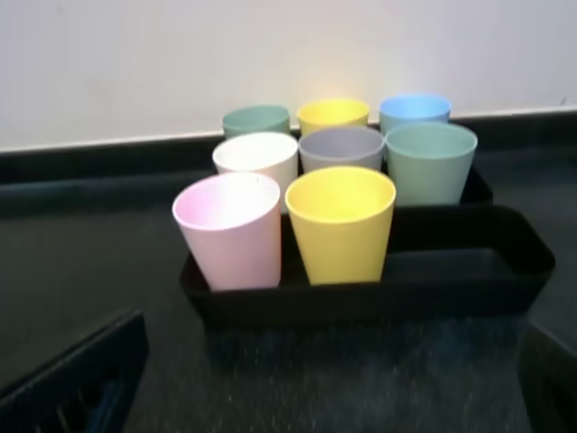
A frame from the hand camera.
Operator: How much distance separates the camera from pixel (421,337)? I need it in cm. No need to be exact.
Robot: 28
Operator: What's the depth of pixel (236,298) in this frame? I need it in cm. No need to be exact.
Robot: 29
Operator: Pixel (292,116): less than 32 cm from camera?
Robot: no
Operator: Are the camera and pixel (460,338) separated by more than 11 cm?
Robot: yes
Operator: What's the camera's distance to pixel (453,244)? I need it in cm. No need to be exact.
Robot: 35
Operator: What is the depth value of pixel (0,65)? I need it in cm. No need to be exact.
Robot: 55
